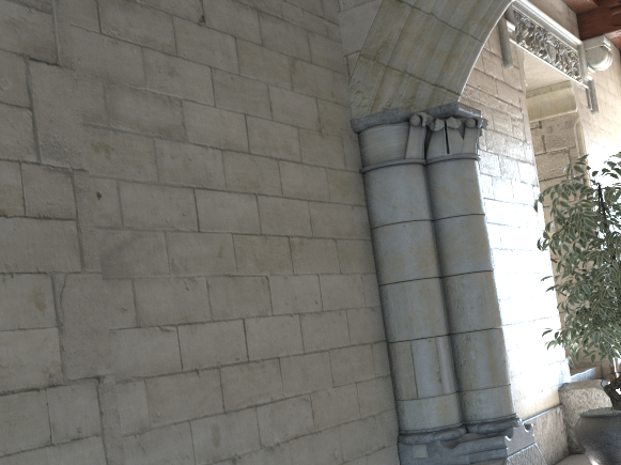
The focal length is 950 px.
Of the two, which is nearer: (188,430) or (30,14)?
(30,14)

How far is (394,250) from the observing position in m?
3.75

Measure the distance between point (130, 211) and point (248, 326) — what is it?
601 millimetres

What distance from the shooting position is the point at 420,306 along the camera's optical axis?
3712 mm

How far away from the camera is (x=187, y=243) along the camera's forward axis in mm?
2796

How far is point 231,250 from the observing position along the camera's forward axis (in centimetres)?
298

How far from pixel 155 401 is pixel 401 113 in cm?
172

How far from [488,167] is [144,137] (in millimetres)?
2911

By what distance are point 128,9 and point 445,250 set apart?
166cm

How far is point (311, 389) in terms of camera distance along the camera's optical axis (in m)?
3.24

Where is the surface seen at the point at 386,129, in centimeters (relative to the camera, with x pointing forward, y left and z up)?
(380, -30, 41)

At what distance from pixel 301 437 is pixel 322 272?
0.63 m

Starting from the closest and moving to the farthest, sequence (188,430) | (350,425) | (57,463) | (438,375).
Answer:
(57,463)
(188,430)
(350,425)
(438,375)

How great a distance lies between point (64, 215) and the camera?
2.38 m

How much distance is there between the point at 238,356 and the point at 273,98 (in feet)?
3.20

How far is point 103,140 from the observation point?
2.56m

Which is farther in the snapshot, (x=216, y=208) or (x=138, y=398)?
(x=216, y=208)

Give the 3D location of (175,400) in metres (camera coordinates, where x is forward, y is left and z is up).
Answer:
(2.62, 0.38, -0.47)

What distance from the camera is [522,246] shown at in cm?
550

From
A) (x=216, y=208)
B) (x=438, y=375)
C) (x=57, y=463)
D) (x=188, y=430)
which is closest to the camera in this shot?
(x=57, y=463)

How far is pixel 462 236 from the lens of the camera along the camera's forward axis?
380cm

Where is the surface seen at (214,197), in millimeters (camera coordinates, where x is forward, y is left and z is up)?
(2956, 300, 109)
